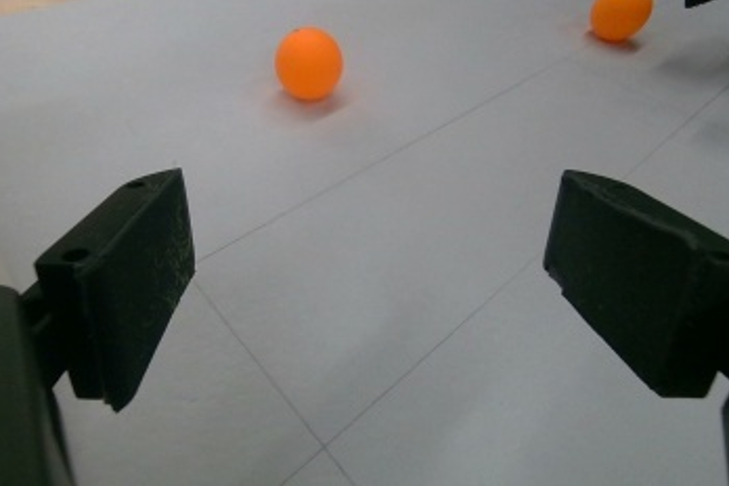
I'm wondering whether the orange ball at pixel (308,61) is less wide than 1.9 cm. no
